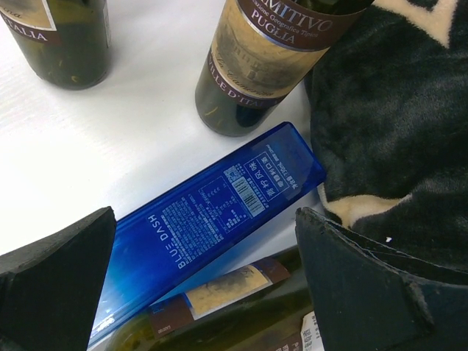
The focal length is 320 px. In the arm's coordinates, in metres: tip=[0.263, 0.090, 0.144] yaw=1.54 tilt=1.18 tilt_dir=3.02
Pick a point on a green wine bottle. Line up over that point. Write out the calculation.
Green wine bottle: at (243, 309)
Spot straight below the gripper: (180, 231)
Error right in the picture ~ 0.041 m
Error up in the picture ~ -0.051 m
Picture right, in the arm's axes = (cos(yaw), sin(yaw)) = (cos(1.54), sin(1.54)) = (0.031, 1.000)
Picture up, in the arm's axes = (-sin(yaw), cos(yaw)) = (-1.000, 0.031)
Move = error right * picture right + error up * picture up = 0.041 * (0.031, 1.000) + (-0.051) * (-1.000, 0.031) = (0.052, 0.039) m
New position = tip + move = (0.263, 0.090) + (0.052, 0.039) = (0.315, 0.129) m
Length of the move = sqrt(0.052**2 + 0.039**2) = 0.065 m
Lined up to begin with (within 0.02 m)? 0.065 >= 0.02, so no
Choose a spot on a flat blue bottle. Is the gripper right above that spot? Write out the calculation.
Flat blue bottle: at (206, 213)
Spot straight below the gripper: (180, 231)
Error right in the picture ~ 0.018 m
Error up in the picture ~ 0.014 m
Picture right, in the arm's axes = (cos(yaw), sin(yaw)) = (cos(1.54), sin(1.54)) = (0.031, 1.000)
Picture up, in the arm's axes = (-sin(yaw), cos(yaw)) = (-1.000, 0.031)
Move = error right * picture right + error up * picture up = 0.018 * (0.031, 1.000) + 0.014 * (-1.000, 0.031) = (-0.013, 0.018) m
New position = tip + move = (0.263, 0.090) + (-0.013, 0.018) = (0.250, 0.108) m
Length of the move = sqrt((-0.013)**2 + 0.018**2) = 0.022 m
Lined up (within 0.02 m)? 0.022 >= 0.02, so no
